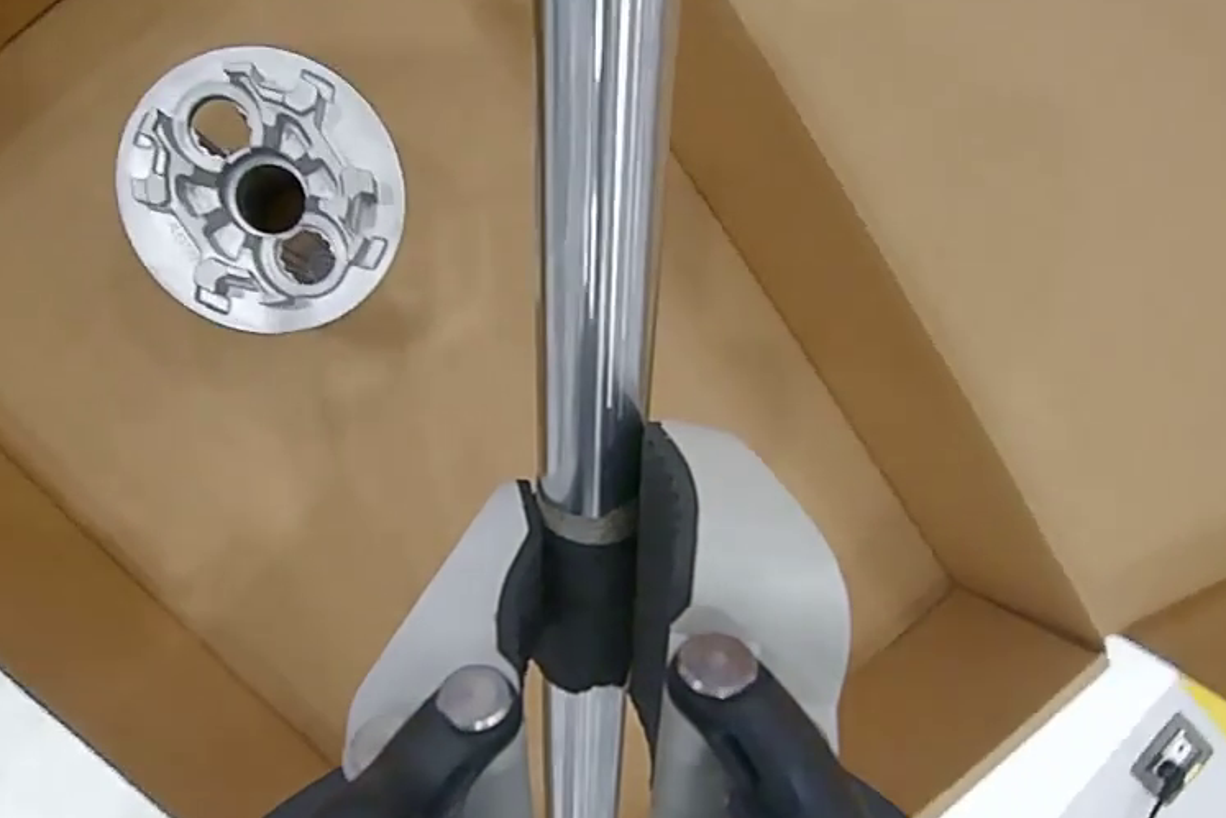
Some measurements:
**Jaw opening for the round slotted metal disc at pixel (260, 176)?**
roughly 5.6 centimetres

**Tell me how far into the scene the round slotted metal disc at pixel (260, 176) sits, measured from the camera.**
roughly 15.8 centimetres

